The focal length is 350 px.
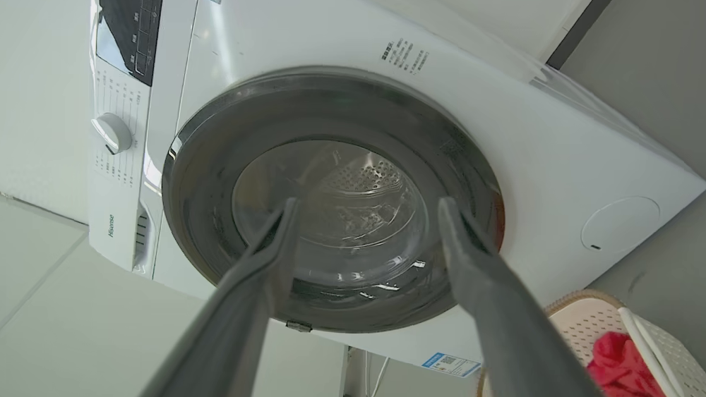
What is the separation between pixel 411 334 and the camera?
71.0 centimetres

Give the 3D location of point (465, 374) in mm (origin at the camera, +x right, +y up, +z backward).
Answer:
(256, -404, -794)

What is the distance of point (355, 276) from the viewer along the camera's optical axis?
64.9 centimetres

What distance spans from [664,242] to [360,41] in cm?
55.6

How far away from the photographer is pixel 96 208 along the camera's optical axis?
23.12 inches

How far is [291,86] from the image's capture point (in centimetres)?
37.5

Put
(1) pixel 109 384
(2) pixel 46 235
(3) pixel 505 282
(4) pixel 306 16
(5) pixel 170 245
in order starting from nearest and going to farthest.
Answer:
(3) pixel 505 282, (4) pixel 306 16, (5) pixel 170 245, (1) pixel 109 384, (2) pixel 46 235

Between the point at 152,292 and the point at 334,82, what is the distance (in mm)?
1252

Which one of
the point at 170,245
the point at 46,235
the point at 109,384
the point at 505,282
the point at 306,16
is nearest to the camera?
the point at 505,282

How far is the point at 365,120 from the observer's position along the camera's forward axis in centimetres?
40.3

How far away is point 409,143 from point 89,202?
0.539 meters

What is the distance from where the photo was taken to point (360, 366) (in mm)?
1495

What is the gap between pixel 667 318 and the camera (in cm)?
47.8

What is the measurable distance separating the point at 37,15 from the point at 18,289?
86.5 cm

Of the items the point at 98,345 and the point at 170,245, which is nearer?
the point at 170,245

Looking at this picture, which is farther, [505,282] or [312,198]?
[312,198]

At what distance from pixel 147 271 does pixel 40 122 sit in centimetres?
98.1

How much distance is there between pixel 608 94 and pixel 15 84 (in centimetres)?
172.5

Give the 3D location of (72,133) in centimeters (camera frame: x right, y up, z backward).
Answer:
(-97.9, 22.7, -121.3)

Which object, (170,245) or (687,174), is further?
(170,245)

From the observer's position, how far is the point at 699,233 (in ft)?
1.558

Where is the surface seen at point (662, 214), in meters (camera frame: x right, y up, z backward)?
(0.458, -0.025, -0.490)

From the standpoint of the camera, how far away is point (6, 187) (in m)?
1.398
